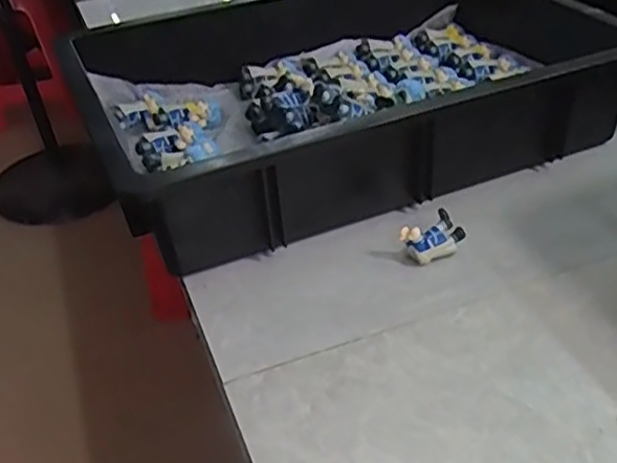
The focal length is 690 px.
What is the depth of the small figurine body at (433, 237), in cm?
49.8
